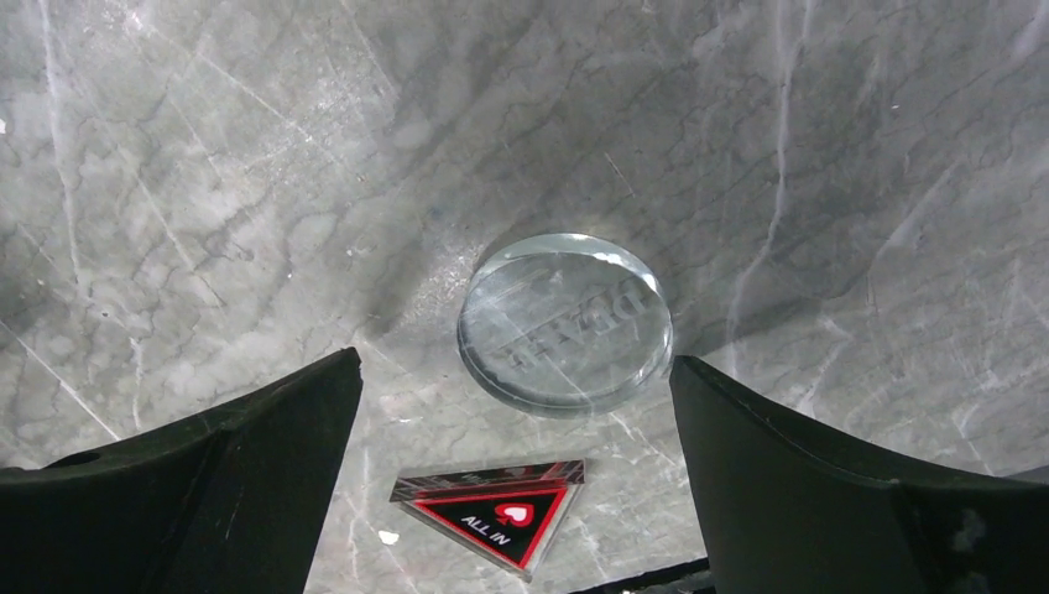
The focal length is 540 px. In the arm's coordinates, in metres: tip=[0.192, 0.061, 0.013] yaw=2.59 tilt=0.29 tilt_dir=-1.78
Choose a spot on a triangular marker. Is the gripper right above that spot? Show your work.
Triangular marker: pixel (496, 507)
Going straight down, the gripper lands at: (516, 345)
Offset right in the image ≈ -0.008 m
Offset up in the image ≈ -0.072 m
Image right, in the arm's axes = (cos(yaw), sin(yaw)) = (cos(2.59), sin(2.59)) = (-0.852, 0.524)
Image up, in the arm's axes = (-sin(yaw), cos(yaw)) = (-0.524, -0.852)
Move = offset right × image right + offset up × image up = -0.008 × (-0.852, 0.524) + (-0.072) × (-0.524, -0.852) = (0.045, 0.057) m
Target = tip + move = (0.192, 0.061) + (0.045, 0.057) = (0.237, 0.118) m
Distance to move = √(0.045² + 0.057²) = 0.073 m
Lined up (within 0.02 m)? 0.073 ≥ 0.02, so no
